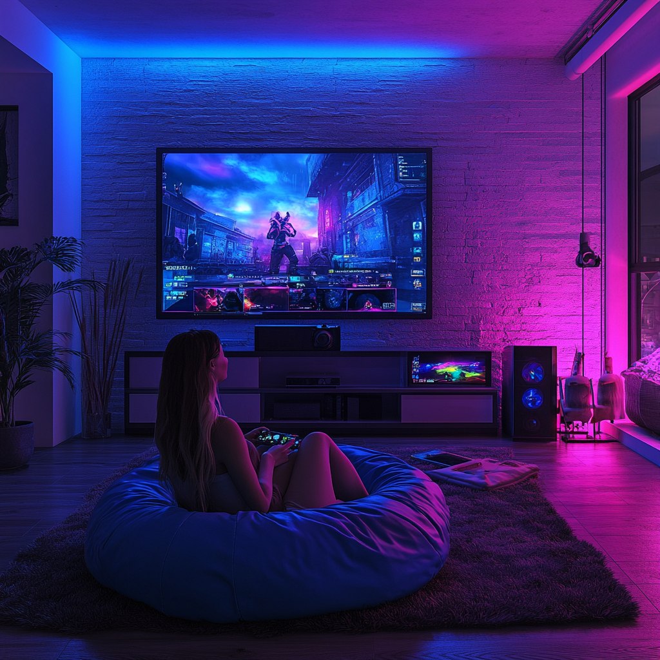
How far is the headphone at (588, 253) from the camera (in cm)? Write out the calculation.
Edge pixels: (588, 232), (588, 267)
Physical span across the view ≈ 27.2 cm
Apparent span = 267 - 232 = 35 px
Focal length ≈ 610 px
Depth = focal length × physical span / apparent span = 610 × 27.2 / 35 = 474.1 cm
